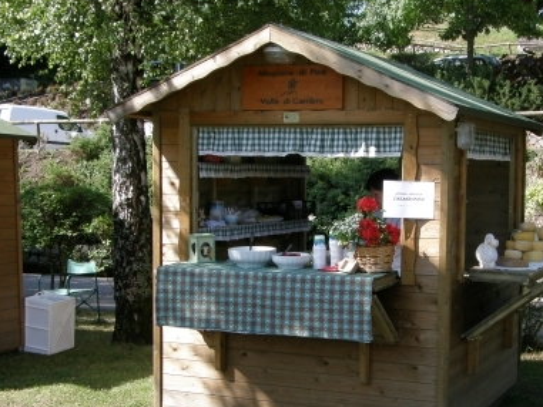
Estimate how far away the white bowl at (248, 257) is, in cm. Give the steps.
Edges: (228, 252), (275, 252)
Real size ≈ 33.3 cm
Size in the image = 275 − 228 = 47 px
Focal length ≈ 830 px
Depth = focal length × real size / size in the image = 830 × 33.3 / 47 = 588.1 cm
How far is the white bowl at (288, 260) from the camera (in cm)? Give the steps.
Edges: (272, 260), (310, 260)
Real size ≈ 26.2 cm
Size in the image = 310 − 272 = 38 px
Depth = focal length × real size / size in the image = 830 × 26.2 / 38 = 572.3 cm
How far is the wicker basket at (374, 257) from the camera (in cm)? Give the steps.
Edges: (355, 257), (394, 254)
Real size ≈ 25.4 cm
Size in the image = √((394 − 355)² + (257 − 254)²) = 39 px
Depth = focal length × real size / size in the image = 830 × 25.4 / 39 = 540.6 cm
